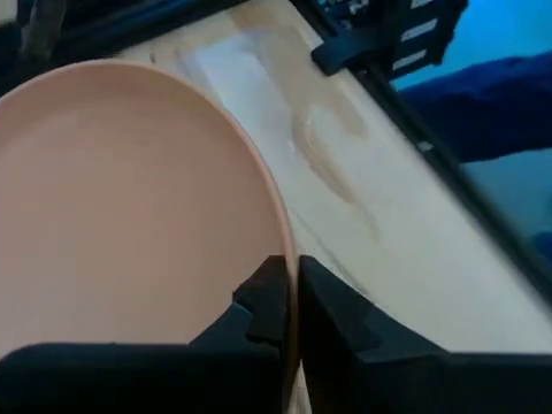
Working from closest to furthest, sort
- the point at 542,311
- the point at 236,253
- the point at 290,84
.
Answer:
the point at 236,253, the point at 542,311, the point at 290,84

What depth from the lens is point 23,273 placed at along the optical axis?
144 mm

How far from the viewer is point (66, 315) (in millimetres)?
140

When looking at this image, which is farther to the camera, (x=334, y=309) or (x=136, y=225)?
(x=136, y=225)

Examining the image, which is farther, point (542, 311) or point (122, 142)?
point (542, 311)

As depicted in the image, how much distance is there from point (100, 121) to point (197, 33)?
254 mm

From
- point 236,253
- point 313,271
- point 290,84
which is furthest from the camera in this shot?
point 290,84

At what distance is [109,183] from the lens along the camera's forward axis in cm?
14.4

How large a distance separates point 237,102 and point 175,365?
300 mm

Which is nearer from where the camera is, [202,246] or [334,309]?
[334,309]

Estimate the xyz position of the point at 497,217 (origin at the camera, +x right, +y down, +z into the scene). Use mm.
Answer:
(141, 7, 250)

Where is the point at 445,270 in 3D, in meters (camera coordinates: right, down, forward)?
(0.102, 0.039, 0.233)

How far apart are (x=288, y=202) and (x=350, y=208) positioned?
0.139 feet

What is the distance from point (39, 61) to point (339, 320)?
1.136ft

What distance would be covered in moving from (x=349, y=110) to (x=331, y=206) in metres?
0.087

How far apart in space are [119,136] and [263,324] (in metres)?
0.110

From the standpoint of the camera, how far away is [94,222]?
144 millimetres

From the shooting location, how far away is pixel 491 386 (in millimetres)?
36

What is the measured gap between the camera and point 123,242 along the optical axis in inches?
5.54

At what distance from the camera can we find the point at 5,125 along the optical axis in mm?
144

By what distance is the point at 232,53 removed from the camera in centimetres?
34.4

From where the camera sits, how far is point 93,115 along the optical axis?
145 millimetres

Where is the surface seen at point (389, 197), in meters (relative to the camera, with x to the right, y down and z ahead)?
(0.076, -0.007, 0.260)
